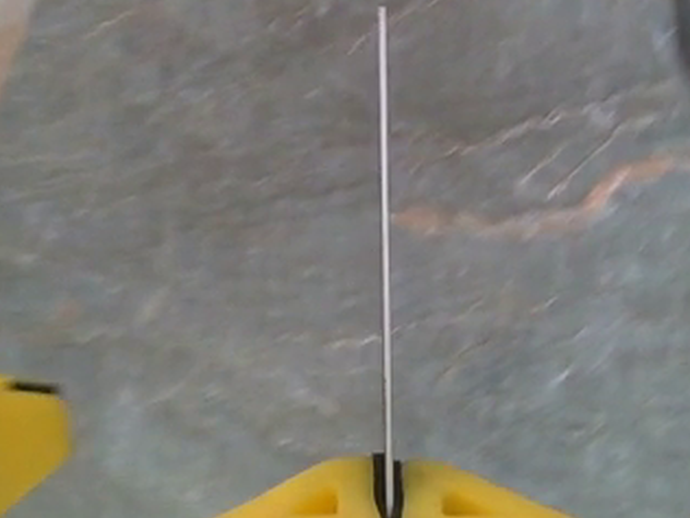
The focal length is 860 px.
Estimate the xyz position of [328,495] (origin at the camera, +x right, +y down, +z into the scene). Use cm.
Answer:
(-0.1, 2.2, 8.3)

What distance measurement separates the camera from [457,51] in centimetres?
34.1

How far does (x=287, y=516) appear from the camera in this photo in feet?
0.26

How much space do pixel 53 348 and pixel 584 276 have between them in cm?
31.2

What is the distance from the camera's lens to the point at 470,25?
0.34m

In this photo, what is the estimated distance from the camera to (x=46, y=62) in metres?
0.55

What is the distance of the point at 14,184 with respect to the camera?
547mm

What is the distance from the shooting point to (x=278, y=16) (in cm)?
41.7

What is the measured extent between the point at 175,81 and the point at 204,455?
197mm

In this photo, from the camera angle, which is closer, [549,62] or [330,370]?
[549,62]

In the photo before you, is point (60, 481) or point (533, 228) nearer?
point (533, 228)

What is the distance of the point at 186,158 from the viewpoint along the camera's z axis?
0.44 m

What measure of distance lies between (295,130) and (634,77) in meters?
0.16

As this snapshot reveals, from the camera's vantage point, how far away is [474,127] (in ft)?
1.08

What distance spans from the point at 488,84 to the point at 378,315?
101 mm

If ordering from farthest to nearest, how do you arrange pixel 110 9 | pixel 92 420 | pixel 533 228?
pixel 110 9, pixel 92 420, pixel 533 228

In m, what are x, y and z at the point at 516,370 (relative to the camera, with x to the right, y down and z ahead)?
(0.060, 0.038, 0.298)

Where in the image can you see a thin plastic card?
(385, 259)
